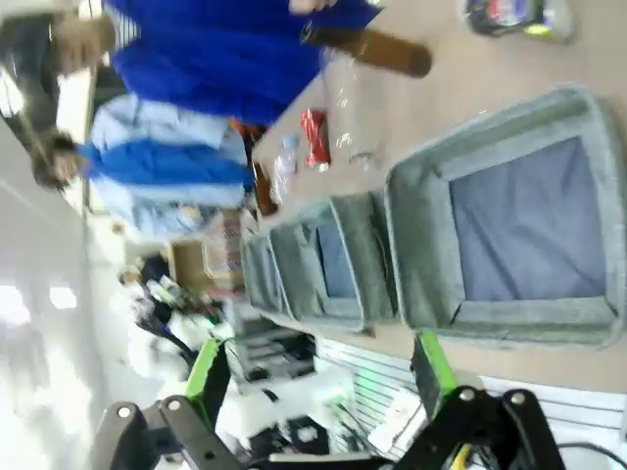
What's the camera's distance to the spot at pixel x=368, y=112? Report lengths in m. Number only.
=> 0.603
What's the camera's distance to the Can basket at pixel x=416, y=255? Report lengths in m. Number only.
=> 0.460
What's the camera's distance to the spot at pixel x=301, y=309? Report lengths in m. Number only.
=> 0.777
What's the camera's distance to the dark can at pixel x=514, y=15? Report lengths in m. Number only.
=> 0.274
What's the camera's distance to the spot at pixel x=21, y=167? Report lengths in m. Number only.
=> 2.576
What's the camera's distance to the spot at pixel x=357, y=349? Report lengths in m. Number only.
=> 0.965
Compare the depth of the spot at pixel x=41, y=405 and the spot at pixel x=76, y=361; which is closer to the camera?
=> spot at pixel x=41, y=405
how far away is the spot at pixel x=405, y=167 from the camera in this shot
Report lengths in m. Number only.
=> 0.435
